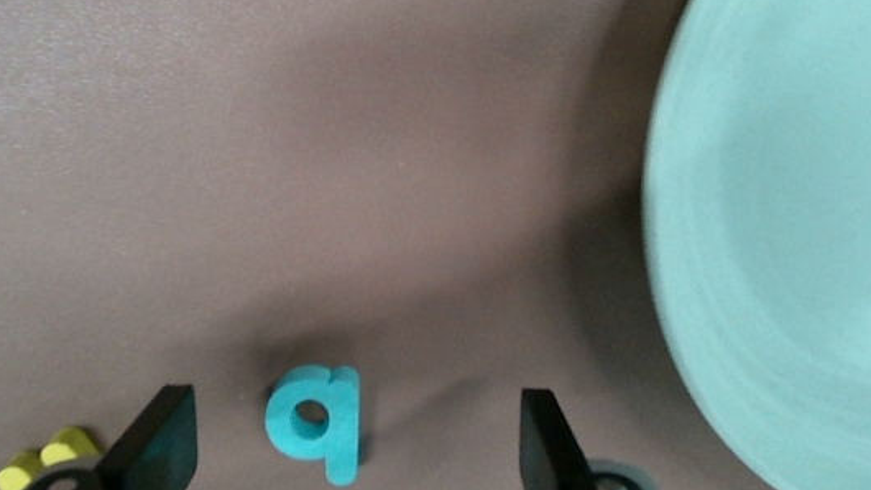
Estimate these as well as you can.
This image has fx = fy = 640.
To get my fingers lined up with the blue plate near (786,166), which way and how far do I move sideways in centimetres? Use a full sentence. The off-center distance of the blue plate near (786,166) from the gripper centerline is 10.7cm right.
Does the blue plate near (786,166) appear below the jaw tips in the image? No.
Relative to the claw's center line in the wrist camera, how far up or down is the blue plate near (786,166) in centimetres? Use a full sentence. The vertical component of the blue plate near (786,166)'s offset from the gripper axis, in the wrist image, is 6.3cm up.
